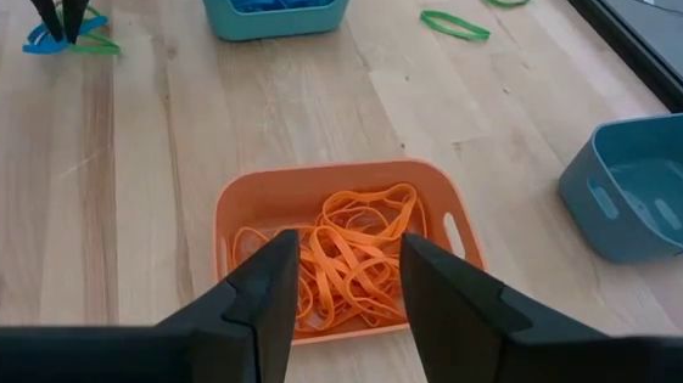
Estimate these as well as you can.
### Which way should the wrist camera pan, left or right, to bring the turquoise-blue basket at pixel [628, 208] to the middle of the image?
Right

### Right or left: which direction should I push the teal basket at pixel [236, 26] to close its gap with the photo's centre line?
Right

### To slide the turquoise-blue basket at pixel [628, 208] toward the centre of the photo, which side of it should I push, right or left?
Right

